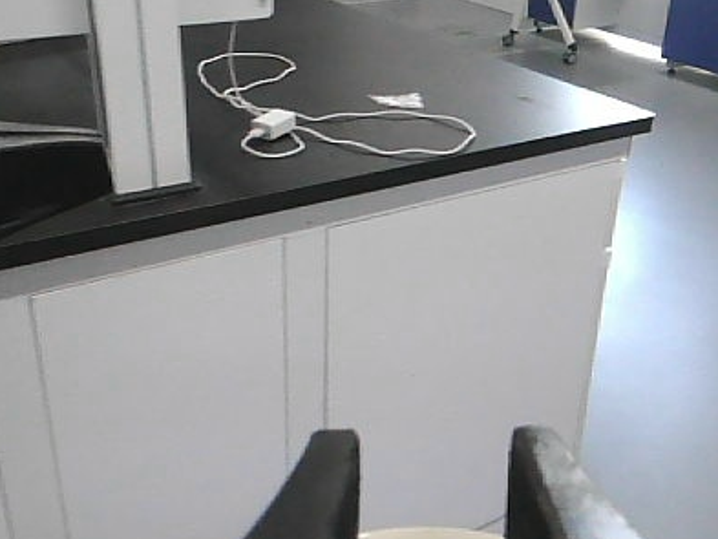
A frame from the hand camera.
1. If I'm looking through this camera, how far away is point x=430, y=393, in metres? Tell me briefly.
Measured from the camera, point x=430, y=393 is 1.297 metres away.
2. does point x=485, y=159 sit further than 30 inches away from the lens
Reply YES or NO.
YES
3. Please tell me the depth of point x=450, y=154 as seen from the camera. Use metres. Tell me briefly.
Along the camera's viewing axis, point x=450, y=154 is 1.141 metres out.
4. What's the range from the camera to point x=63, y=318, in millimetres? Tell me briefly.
The distance from the camera to point x=63, y=318 is 946 millimetres.
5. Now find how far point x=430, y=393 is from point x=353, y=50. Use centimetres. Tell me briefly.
As the crow flies, point x=353, y=50 to point x=430, y=393 is 66.8 centimetres.
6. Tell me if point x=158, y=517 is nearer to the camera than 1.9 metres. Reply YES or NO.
YES
